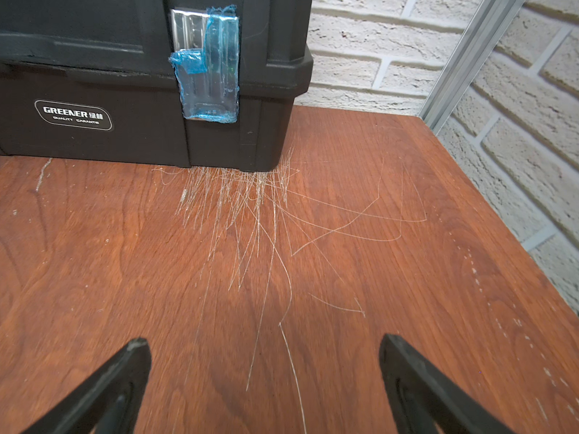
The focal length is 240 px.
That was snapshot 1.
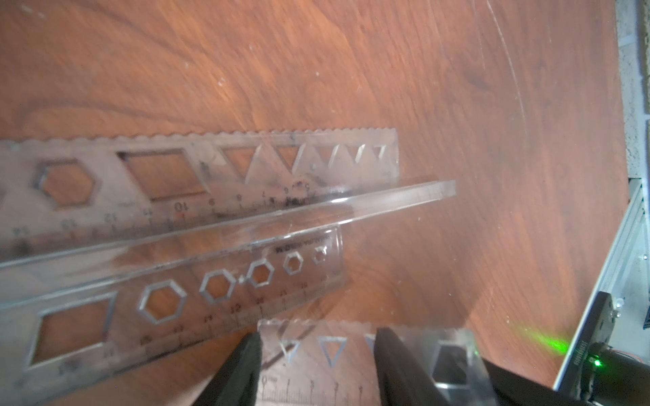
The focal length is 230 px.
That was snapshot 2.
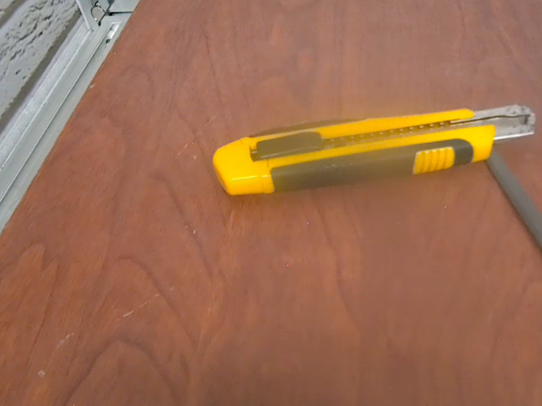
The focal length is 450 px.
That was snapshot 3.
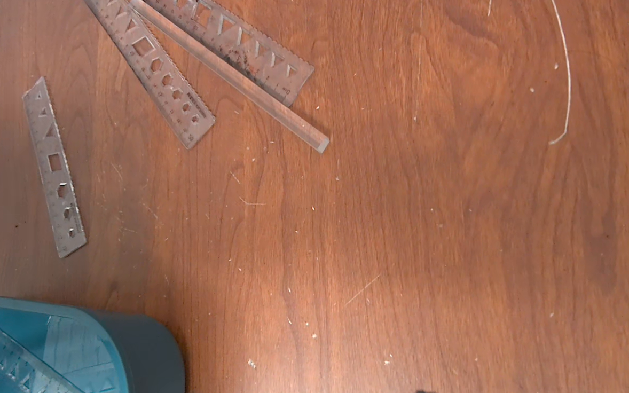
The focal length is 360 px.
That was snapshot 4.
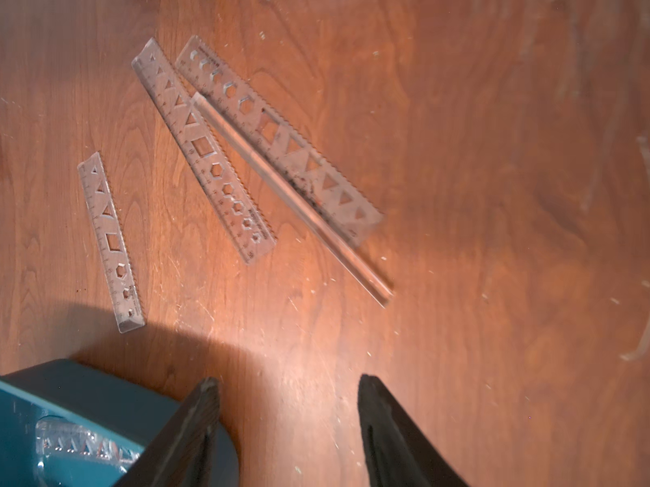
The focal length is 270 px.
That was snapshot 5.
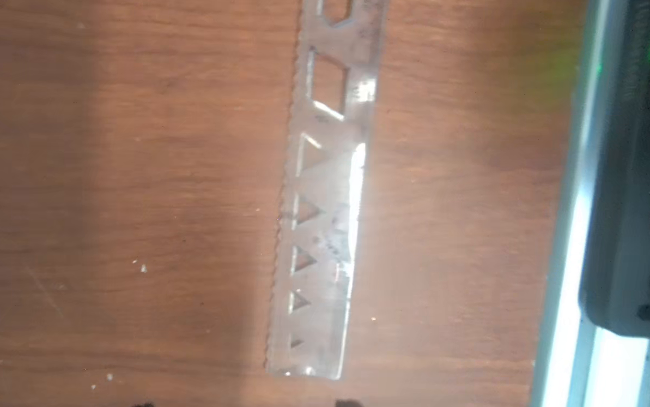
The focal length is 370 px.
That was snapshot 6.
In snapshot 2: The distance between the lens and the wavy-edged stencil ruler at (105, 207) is 70 mm.
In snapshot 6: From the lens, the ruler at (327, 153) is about 148 mm away.
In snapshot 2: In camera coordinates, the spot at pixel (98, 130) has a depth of 69 mm.
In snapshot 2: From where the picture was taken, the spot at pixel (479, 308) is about 176 mm away.
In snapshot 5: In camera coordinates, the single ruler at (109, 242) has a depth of 232 mm.
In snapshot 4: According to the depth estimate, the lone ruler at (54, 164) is 308 mm from the camera.
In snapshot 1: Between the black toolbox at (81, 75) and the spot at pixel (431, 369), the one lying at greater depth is the black toolbox at (81, 75).
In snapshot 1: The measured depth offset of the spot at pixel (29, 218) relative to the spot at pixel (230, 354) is 28 mm.
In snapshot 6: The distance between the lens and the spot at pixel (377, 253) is 157 mm.
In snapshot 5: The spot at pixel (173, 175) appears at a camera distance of 221 mm.
